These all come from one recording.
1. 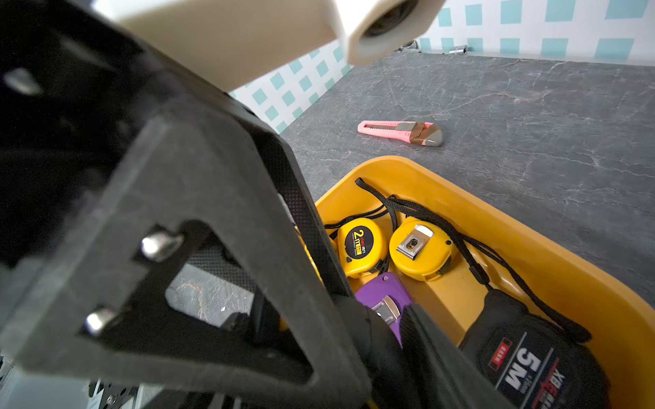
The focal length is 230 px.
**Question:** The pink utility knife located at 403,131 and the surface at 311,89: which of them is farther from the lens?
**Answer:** the surface at 311,89

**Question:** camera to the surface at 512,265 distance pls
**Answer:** about 18.2 cm

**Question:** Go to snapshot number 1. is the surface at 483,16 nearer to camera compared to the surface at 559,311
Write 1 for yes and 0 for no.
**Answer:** 0

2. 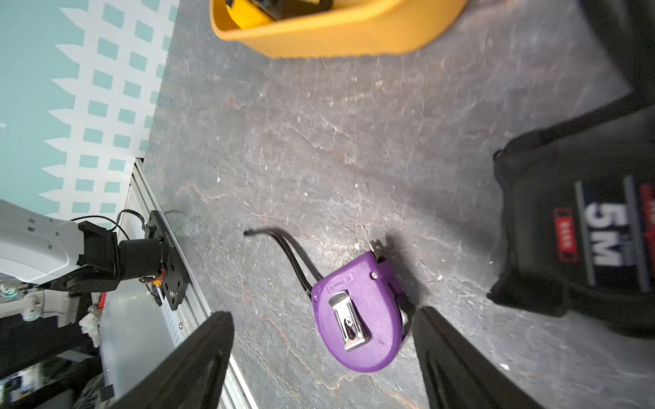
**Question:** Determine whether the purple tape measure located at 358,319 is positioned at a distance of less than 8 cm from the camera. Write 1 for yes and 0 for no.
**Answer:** 0

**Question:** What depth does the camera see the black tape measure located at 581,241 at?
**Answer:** about 8.9 cm

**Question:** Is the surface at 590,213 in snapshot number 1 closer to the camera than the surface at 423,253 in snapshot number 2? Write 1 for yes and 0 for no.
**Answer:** 0

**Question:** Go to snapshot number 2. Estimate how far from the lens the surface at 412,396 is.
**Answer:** about 16.1 cm

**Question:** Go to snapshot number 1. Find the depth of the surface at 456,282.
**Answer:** about 21.4 cm

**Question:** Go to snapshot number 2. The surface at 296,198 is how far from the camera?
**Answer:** about 23.9 cm

